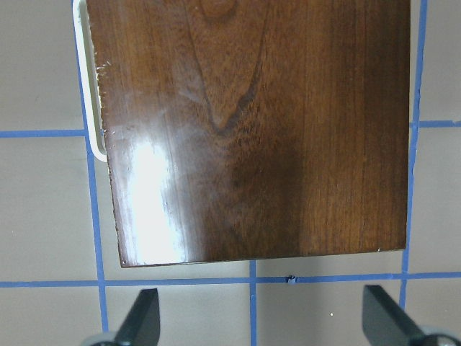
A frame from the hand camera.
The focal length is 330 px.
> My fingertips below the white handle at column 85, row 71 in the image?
Yes.
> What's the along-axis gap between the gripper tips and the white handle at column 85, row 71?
Something like 20.0 cm.
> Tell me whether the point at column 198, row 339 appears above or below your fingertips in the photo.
In the photo, the point at column 198, row 339 is below the fingertips.
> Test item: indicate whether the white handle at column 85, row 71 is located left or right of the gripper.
Left, that's it.
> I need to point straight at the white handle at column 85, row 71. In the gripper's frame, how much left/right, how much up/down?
Move 16.6 cm left and 14.2 cm up.
